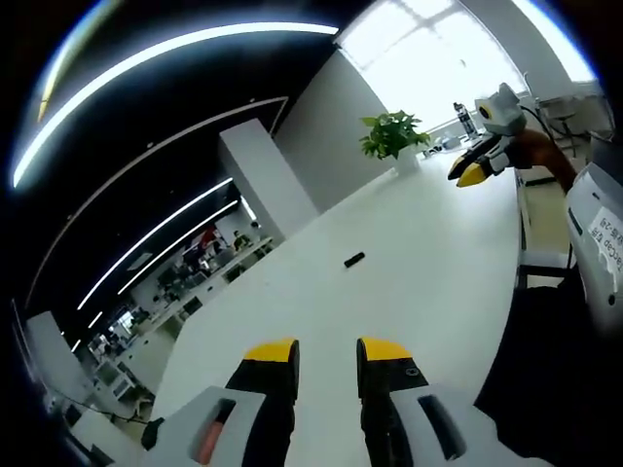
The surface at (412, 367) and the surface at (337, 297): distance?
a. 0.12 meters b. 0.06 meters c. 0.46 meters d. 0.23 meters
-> d
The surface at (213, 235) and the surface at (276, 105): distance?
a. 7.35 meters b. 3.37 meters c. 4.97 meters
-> b
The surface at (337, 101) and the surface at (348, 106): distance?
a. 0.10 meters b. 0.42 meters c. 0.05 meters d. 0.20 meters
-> d
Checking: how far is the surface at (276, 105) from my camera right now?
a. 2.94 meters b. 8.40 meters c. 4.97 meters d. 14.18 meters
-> a
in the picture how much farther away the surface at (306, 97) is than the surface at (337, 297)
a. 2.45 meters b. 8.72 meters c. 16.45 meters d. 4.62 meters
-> a
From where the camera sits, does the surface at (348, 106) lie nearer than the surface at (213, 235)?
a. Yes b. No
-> a
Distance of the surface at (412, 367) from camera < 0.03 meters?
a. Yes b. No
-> b
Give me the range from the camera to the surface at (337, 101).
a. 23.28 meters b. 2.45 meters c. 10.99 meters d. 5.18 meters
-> b
